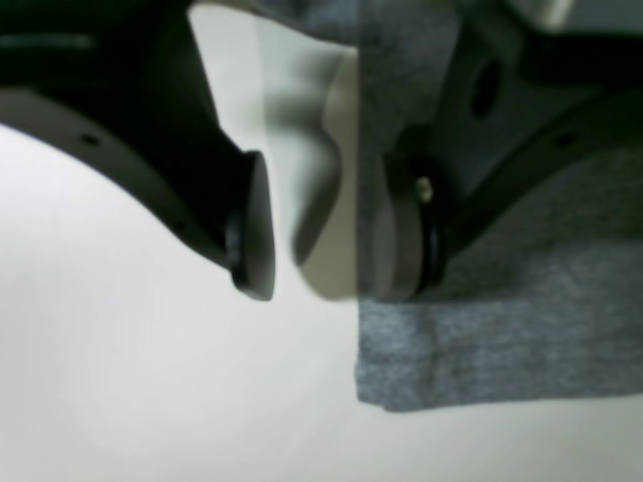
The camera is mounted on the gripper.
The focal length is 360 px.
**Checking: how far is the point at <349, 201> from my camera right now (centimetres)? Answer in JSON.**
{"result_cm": 13}

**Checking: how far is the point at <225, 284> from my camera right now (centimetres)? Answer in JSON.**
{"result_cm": 14}

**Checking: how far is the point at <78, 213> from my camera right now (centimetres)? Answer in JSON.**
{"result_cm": 13}

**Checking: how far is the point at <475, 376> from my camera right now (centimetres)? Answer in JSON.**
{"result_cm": 14}

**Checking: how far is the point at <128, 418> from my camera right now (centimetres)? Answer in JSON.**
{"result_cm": 14}

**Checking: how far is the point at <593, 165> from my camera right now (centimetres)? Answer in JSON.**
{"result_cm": 13}

